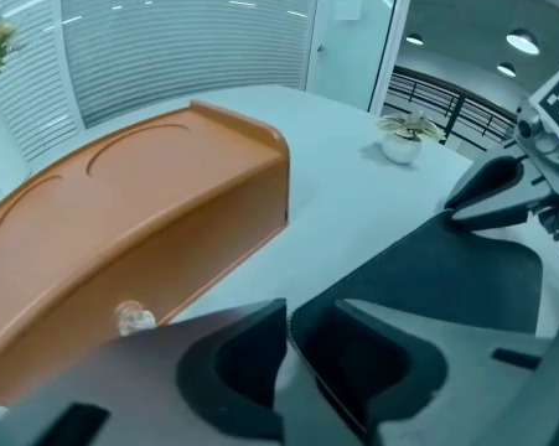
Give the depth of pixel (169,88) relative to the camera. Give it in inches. 23.2
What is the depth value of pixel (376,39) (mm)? 1069
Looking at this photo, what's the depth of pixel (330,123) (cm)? 35.1
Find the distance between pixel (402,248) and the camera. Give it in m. 0.135
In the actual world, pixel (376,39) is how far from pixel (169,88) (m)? 1.754
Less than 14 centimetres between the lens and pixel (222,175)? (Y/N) Y
